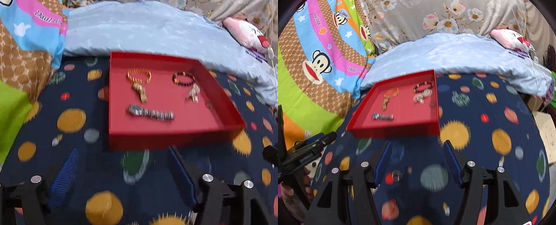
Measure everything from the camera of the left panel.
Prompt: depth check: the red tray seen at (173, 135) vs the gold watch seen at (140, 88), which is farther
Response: The gold watch

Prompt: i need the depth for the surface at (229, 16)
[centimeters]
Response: 90.6 cm

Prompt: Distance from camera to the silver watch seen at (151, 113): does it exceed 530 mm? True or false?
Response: False

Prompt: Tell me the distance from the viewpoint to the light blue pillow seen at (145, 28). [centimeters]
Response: 56.0 cm

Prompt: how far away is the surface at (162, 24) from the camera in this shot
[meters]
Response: 0.659 m

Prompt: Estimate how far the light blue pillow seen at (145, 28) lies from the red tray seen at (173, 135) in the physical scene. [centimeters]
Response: 52.0 cm

